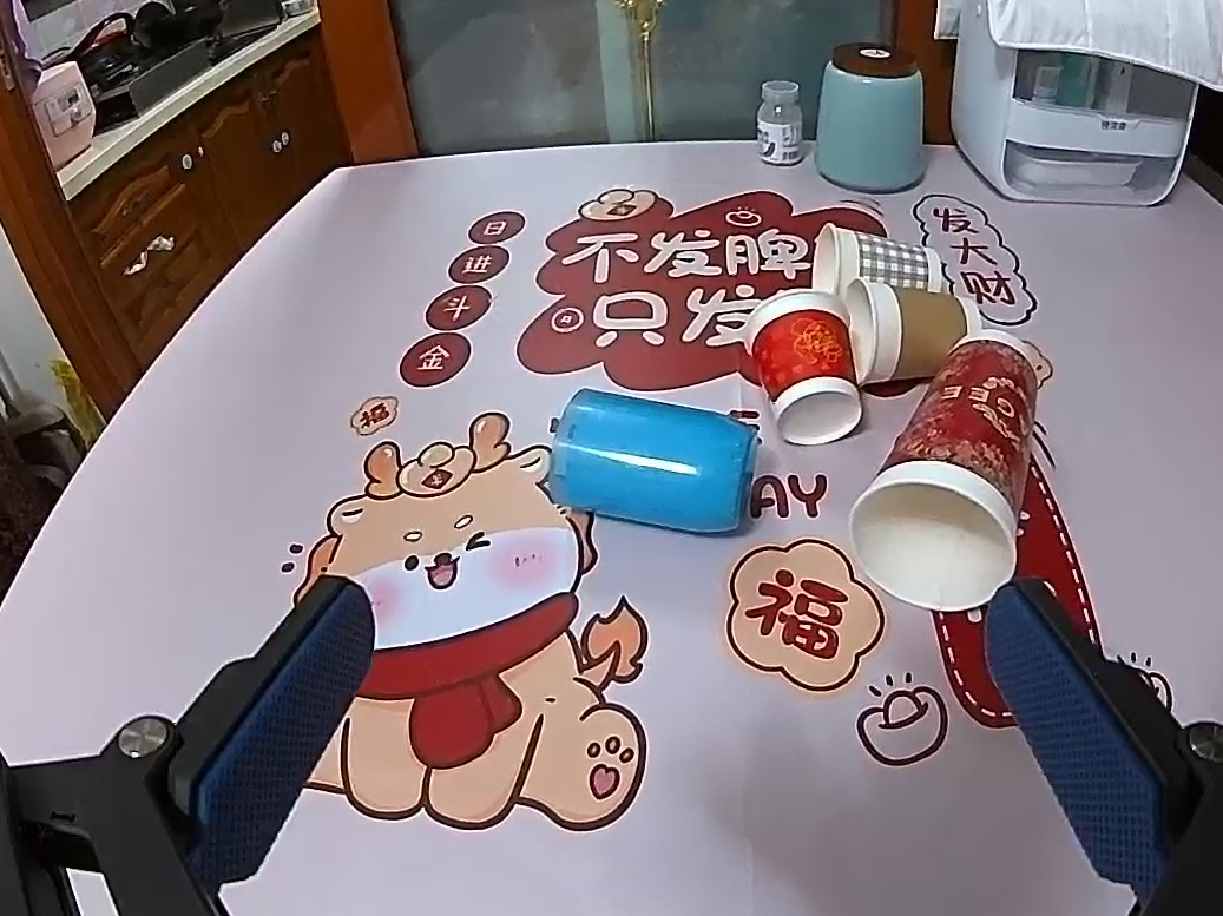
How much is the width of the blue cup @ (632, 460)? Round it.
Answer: 7 centimetres
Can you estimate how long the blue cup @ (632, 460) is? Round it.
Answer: 11 centimetres
